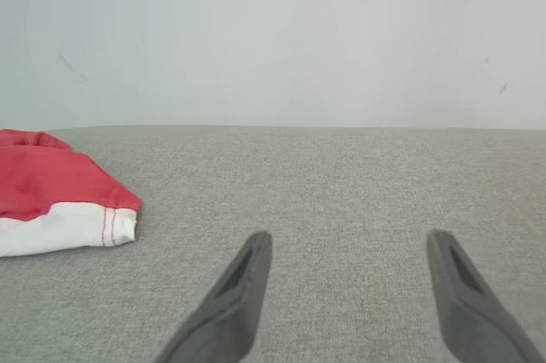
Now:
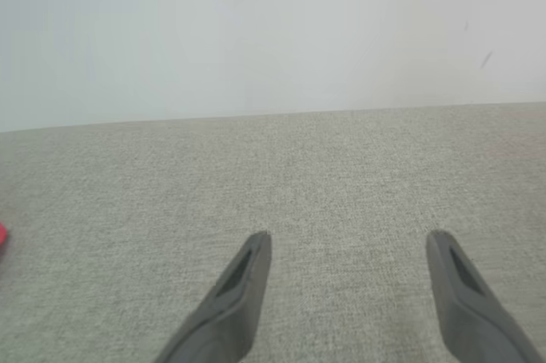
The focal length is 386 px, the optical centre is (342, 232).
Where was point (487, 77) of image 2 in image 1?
[501, 105]
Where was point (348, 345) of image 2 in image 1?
[377, 283]
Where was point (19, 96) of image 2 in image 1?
[106, 95]
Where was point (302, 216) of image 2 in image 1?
[347, 204]
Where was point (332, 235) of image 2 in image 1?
[368, 218]
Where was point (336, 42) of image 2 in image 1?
[373, 68]
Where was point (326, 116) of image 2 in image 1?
[363, 131]
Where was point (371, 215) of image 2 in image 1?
[395, 207]
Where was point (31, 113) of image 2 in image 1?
[113, 110]
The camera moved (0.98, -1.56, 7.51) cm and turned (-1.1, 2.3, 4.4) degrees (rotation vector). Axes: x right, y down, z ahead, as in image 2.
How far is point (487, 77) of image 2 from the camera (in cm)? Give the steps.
Same point in image 1: (501, 105)
Lens distortion: small
With the camera's turn undone = (501, 105) rotated by (1.1, -2.3, -4.4) degrees = (474, 88)
Shift in x = 474 - 487 = -13 px
Pixels from centre = 474 - 342 = 132 px
Depth = (focal length * move right - pixels from centre * move ahead) / shift = (386 * 0.98 - 132 * 7.51) / (-13) = (378.28 - 991.32) / (-13) = -613.04 / (-13) = 47.2 cm
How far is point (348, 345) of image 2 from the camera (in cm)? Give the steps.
Same point in image 1: (377, 283)
Lens distortion: small
With the camera's turn undone = (377, 283) rotated by (1.1, -2.3, -4.4) degrees = (365, 273)
Shift in y = 273 - 345 = -72 px
Pixels from centre = 273 - 232 = 41 px
Depth = (focal length * move down - pixels from centre * move ahead) / shift = (386 * (-1.56) - 41 * 7.51) / (-72) = (-602.16 - 307.91) / (-72) = -910.07 / (-72) = 12.6 cm
